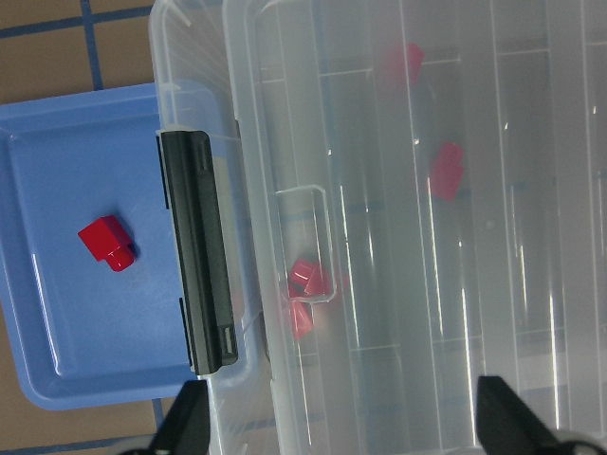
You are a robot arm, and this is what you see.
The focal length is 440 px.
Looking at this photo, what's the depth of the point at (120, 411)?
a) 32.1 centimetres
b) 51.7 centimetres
b
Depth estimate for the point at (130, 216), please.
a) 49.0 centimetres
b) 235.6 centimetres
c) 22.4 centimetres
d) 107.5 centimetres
a
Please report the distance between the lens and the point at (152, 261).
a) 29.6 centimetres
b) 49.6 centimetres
b
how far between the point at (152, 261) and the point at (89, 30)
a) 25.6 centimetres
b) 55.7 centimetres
a
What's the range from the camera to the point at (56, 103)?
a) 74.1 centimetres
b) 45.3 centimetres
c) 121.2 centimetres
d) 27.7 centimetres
b
